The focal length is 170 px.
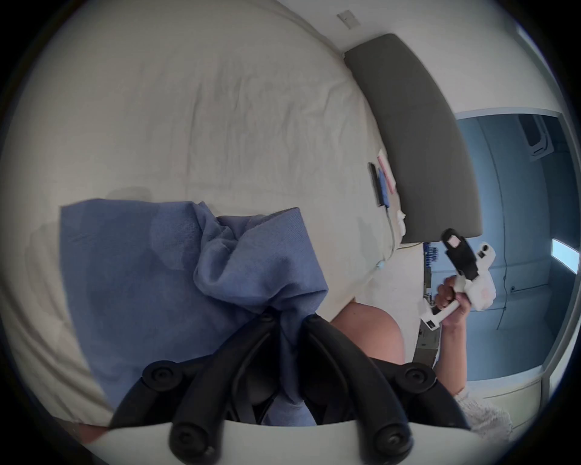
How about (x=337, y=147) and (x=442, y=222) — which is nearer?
(x=337, y=147)

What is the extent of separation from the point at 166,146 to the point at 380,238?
1.919 ft

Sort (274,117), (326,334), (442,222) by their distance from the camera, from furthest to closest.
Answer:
(442,222) → (274,117) → (326,334)

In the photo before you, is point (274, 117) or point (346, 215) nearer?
point (274, 117)

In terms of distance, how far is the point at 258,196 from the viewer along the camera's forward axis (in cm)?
19.8

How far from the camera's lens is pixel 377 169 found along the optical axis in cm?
60.4

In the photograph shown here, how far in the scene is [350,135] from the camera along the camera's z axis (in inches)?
17.56

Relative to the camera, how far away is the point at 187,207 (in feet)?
0.431

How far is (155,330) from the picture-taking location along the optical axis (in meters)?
0.094

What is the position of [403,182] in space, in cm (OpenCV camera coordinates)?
(61.5, -27.9, 78.5)

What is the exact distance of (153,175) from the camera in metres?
0.116

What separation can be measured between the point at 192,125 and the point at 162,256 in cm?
13.8

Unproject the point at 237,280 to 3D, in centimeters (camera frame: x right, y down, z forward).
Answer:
(-3.2, 2.8, 9.7)

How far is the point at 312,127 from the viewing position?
30.0 cm

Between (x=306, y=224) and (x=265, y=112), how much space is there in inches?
7.23

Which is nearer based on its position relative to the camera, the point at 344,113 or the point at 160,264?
the point at 160,264

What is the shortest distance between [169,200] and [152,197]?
0.016 metres

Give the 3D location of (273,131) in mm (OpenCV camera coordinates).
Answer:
(-25, -150, 225)

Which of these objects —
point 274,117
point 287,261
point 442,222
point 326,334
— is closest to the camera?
point 326,334

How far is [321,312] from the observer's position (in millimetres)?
255

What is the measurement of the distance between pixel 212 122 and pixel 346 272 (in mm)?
337

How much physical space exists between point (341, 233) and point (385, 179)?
21.43 inches

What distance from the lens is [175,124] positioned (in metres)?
0.128
